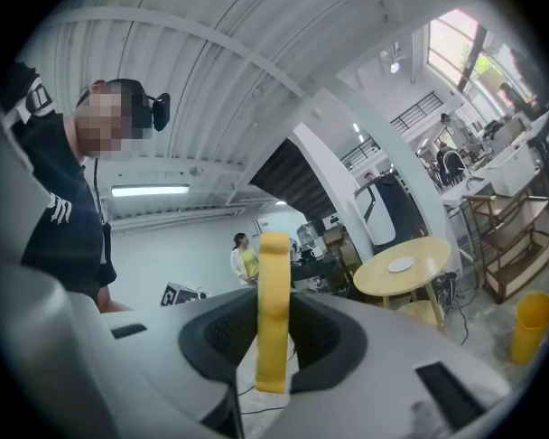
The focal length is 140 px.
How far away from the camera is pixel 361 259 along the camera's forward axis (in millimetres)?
1486

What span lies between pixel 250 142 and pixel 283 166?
0.830 m

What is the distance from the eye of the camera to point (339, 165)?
3155mm

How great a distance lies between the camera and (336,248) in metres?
1.413

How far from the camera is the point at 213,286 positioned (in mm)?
2705

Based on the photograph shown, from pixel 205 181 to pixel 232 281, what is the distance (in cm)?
232.3

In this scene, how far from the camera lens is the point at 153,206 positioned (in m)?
2.283

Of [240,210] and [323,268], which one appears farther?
[240,210]

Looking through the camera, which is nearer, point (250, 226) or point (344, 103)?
point (344, 103)

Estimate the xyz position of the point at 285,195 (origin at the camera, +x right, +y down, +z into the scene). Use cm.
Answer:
(27.4, -58.2, 329.2)

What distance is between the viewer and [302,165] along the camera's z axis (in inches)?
103.27

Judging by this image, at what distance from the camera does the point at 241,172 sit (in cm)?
247.9

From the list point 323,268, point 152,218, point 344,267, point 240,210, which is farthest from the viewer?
point 240,210

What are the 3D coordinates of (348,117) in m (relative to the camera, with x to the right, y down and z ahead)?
(3.309, -4.542, 4.876)

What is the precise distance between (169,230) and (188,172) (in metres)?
1.521

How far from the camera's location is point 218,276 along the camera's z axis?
2.870 m

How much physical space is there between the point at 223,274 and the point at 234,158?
2.520 meters

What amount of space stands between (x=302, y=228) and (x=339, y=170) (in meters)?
1.472

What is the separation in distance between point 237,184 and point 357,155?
589.6 centimetres

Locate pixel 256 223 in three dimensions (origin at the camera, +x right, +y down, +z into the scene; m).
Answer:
(-0.551, 0.128, 4.250)

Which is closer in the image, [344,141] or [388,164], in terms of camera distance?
[388,164]

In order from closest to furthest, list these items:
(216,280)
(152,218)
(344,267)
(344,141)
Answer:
(344,267), (152,218), (216,280), (344,141)

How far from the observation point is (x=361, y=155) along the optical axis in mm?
5408
